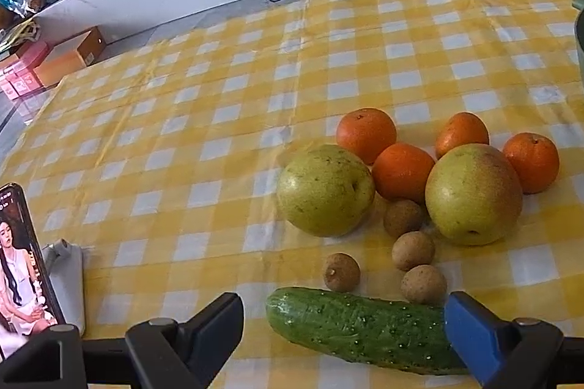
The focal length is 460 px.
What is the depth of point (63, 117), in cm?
58.0
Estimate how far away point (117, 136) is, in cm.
49.8
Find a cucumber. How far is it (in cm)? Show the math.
Location: (356, 328)
Endpoints: (362, 362), (371, 298)
Span in pixels = sqrt((371 - 362)**2 + (362 - 298)**2) = 65 px
True span ~ 3.6 cm
Depth = focal length * true span / span in pixels = 460 * 3.6 / 65 = 25.5 cm
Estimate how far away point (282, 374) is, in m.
0.266
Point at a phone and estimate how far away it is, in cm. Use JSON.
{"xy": [16, 295], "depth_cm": 27.8}
